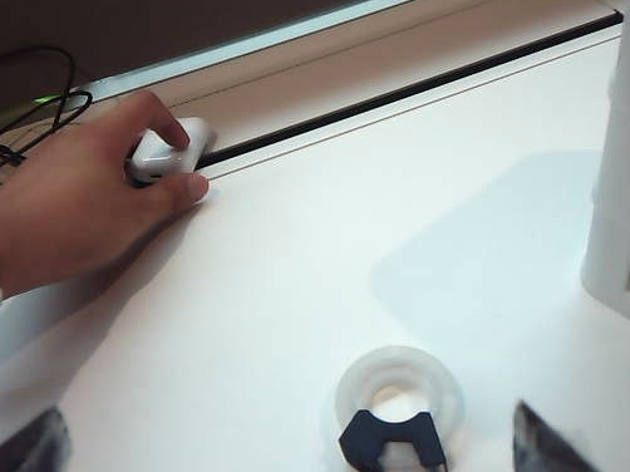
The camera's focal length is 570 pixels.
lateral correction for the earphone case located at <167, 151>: left
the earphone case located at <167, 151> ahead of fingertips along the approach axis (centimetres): 26
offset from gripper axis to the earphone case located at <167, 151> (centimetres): left: 10, then down: 7
